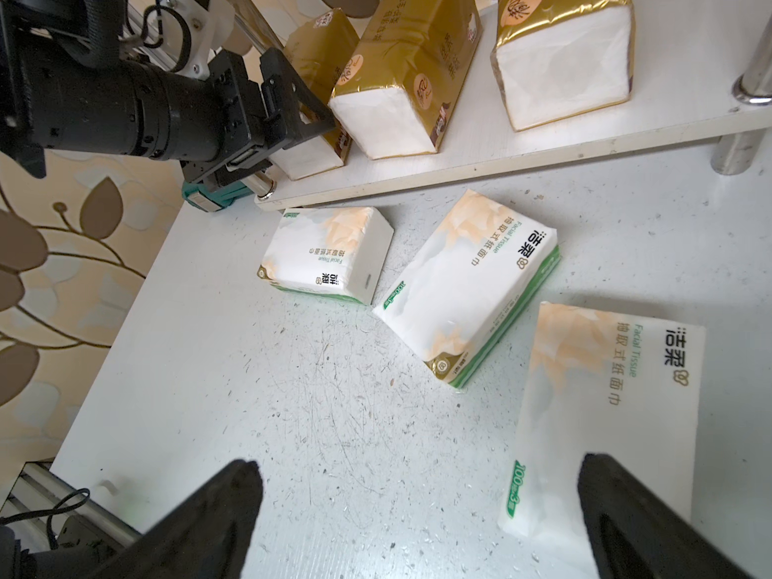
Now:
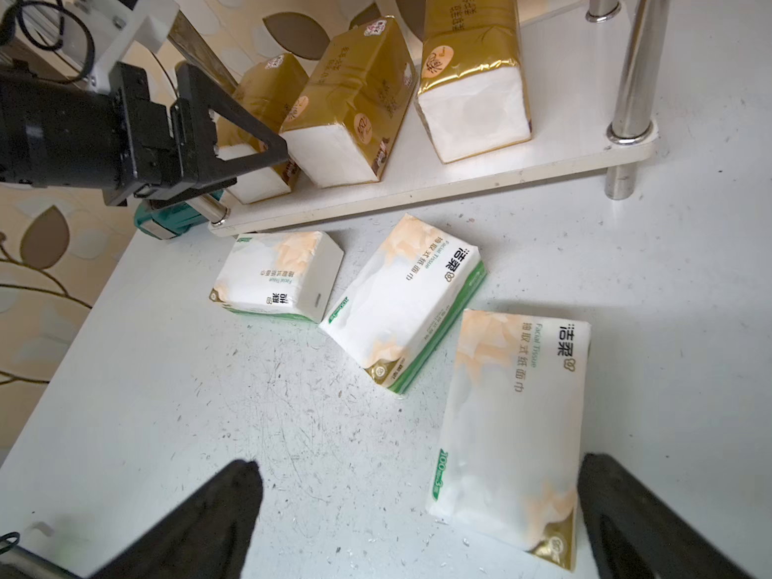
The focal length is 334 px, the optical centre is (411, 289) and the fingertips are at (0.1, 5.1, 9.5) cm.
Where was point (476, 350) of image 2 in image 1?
[558, 351]
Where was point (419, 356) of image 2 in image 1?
[482, 349]
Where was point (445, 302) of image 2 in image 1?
[515, 292]
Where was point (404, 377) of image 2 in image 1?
[465, 371]
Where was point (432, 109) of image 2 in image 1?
[512, 65]
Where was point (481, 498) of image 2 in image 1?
[568, 523]
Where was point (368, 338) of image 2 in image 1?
[429, 329]
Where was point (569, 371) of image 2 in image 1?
[680, 385]
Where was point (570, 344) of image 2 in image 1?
[680, 353]
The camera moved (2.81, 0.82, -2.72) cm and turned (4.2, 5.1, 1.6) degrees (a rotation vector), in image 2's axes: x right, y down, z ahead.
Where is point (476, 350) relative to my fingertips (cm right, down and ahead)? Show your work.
Match in image 1: (558, 351)
Lens distortion: small
Corrected for the turn = (558, 351) rotated by (-4.2, -5.1, -1.6) degrees = (528, 370)
Shift in x = 528 - 476 = 52 px
Pixels from centre = 528 - 411 = 117 px
Depth = (focal length × move right - pixels from centre × move ahead) / shift = (334 × 2.81 - 117 × (-2.72)) / 52 = (938.54 - (-318.24)) / 52 = 1256.78 / 52 = 24.2 cm
Right of the camera ≈ 4.7 cm
Down from the camera ≈ 4.1 cm
Offset = (right, down, depth) - fingertips = (4.7, 4.1, 24.2) - (0.1, 5.1, 9.5) = (4.6, -1.0, 14.7) cm
Between the fingers? no
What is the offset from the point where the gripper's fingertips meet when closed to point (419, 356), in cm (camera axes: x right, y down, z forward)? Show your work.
Match in image 1: (482, 349)
Lens distortion: small
Corrected for the turn = (482, 349) rotated by (-4.2, -5.1, -1.6) degrees = (454, 372)
Shift in x = 454 - 419 = 35 px
Pixels from centre = 454 - 411 = 43 px
Depth = (focal length × move right - pixels from centre × move ahead) / shift = (334 × 2.81 - 43 × (-2.72)) / 35 = (938.54 - (-116.96)) / 35 = 1055.5 / 35 = 30.2 cm
Right of the camera ≈ 0.7 cm
Down from the camera ≈ 5.6 cm
Offset = (right, down, depth) - fingertips = (0.7, 5.6, 30.2) - (0.1, 5.1, 9.5) = (0.6, 0.5, 20.7) cm
Between the fingers? no
